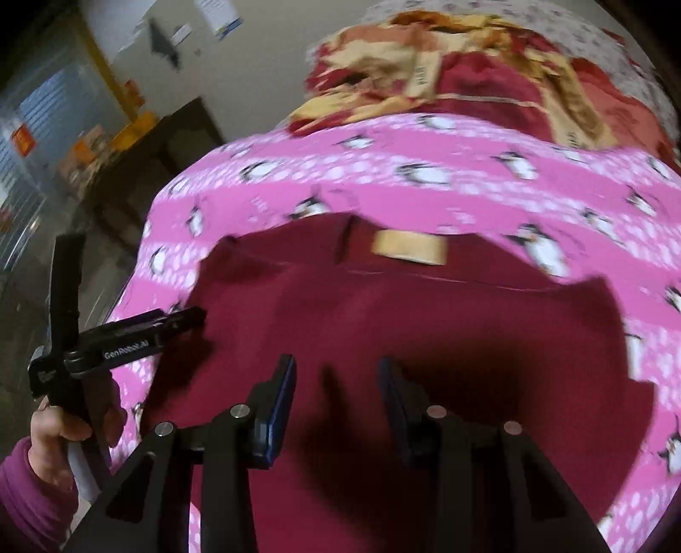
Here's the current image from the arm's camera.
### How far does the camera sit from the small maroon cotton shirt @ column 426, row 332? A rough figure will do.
Looks like 0.12 m.

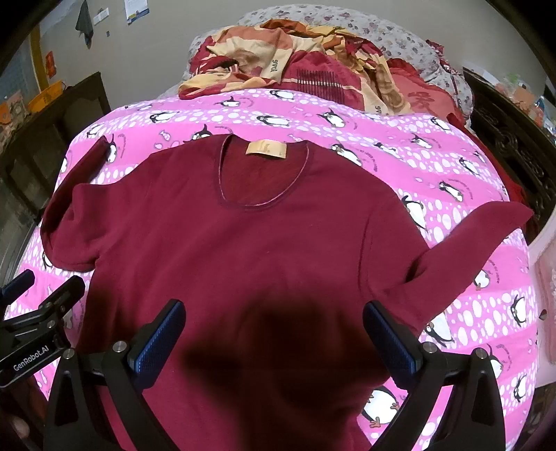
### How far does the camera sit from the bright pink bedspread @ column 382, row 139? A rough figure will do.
Looks like 0.32 m.

